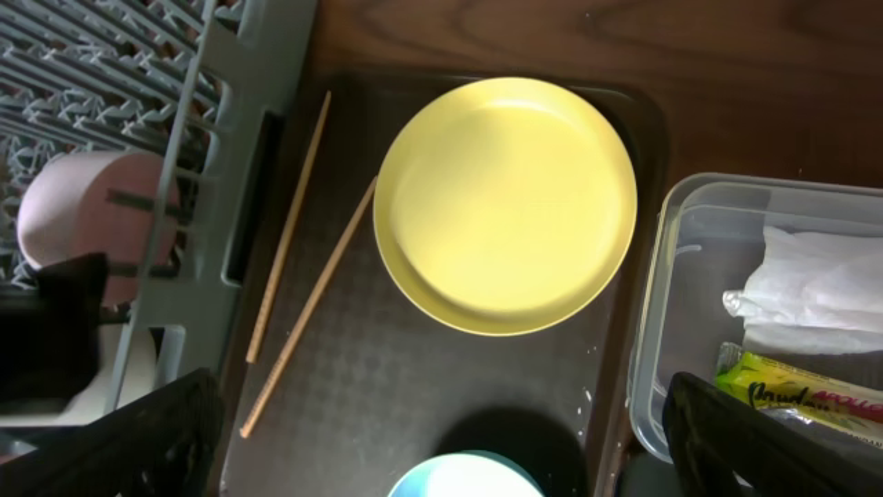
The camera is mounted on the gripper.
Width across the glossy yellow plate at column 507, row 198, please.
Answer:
189mm
